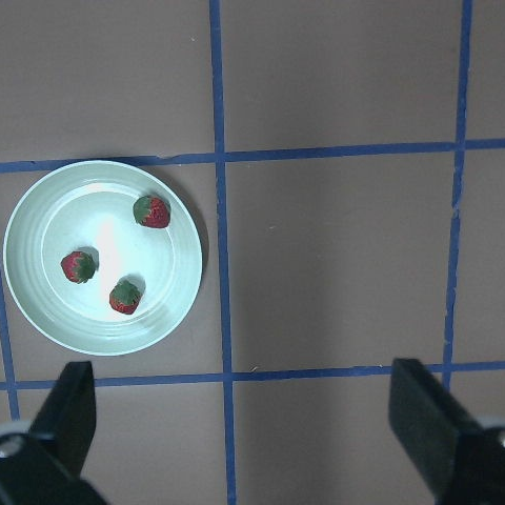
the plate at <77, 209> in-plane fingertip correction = 149 millimeters left and 10 millimeters up
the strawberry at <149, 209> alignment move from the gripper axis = 72 millimeters left and 13 millimeters up
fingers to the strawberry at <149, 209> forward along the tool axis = 317 millimeters
